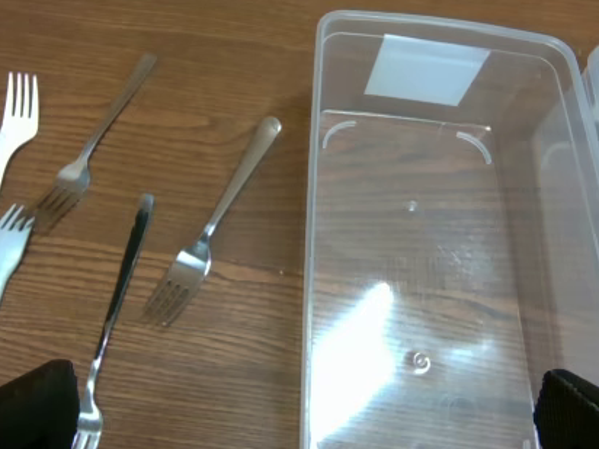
the point at (518, 204) depth (from camera) ... 389mm
the point at (476, 169) depth estimate ... 399mm
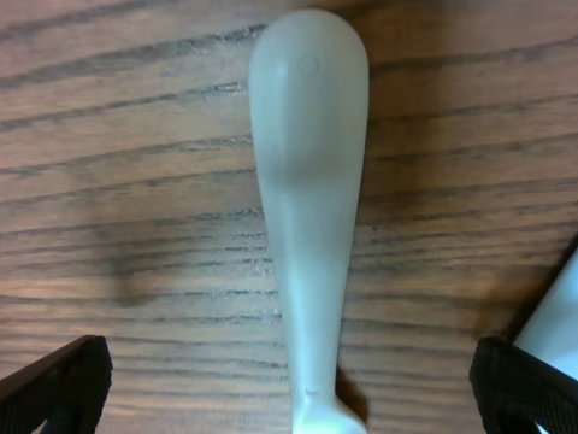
the point at (22, 383) depth (from camera) ... 67mm
the point at (40, 394) depth estimate ... 70mm
